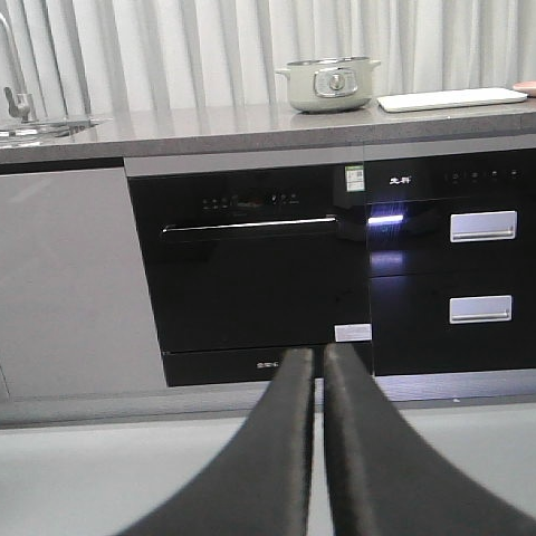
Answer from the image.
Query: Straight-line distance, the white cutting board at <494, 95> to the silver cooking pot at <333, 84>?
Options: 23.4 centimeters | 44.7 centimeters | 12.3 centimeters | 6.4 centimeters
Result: 44.7 centimeters
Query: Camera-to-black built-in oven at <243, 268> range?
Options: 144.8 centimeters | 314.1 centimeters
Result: 144.8 centimeters
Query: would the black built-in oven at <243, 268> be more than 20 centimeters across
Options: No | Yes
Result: Yes
